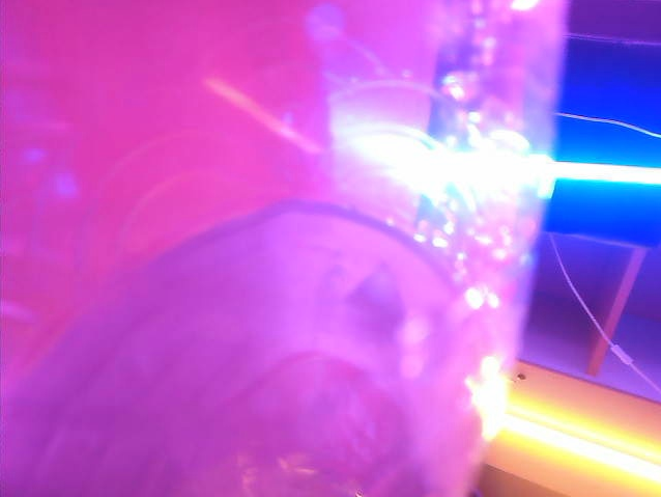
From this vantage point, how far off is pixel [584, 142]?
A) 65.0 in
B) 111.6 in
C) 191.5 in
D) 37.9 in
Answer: D
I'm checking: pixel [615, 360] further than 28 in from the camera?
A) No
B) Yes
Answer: B
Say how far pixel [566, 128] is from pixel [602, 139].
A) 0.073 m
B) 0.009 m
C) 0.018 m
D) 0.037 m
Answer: A
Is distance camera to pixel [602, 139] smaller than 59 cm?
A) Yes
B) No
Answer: B
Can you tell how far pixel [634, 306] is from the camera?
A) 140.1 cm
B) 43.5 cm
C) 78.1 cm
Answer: A
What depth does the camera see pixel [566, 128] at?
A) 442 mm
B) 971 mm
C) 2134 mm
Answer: B
